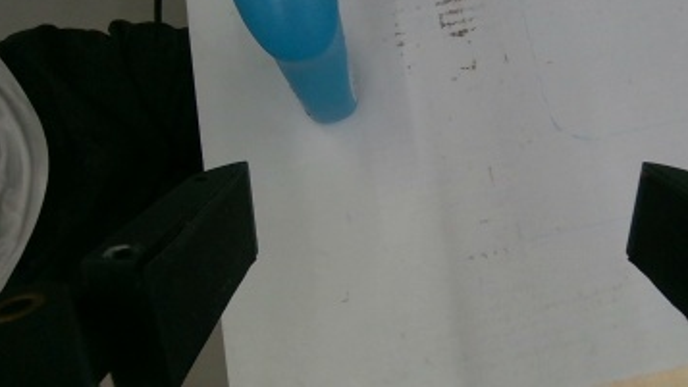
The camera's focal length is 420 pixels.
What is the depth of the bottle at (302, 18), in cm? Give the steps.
Real size ≈ 4.6 cm
Endpoints: (249, 29), (338, 12)
Apparent size = √((338 - 249)² + (29 - 12)²) = 91 px
Depth = focal length · real size / apparent size = 420 · 4.6 / 91 = 21.2 cm
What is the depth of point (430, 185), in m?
0.355
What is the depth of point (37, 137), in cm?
41.7
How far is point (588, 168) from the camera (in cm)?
36.2
